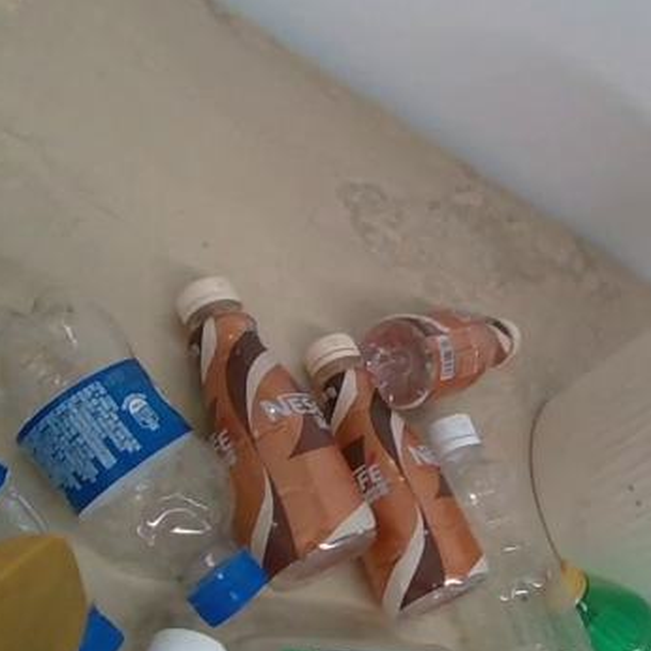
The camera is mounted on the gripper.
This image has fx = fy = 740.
In the camera view, which side of the bottle at (525,635), left or right, faces away from the gripper? Right.
From the camera's view, which side of the gripper is the blue cap at (234,584) not on, left or right? Right.
If someone accidentally deleted half the image and the bottle at (525,635) survived, which half went, left or right? Left.
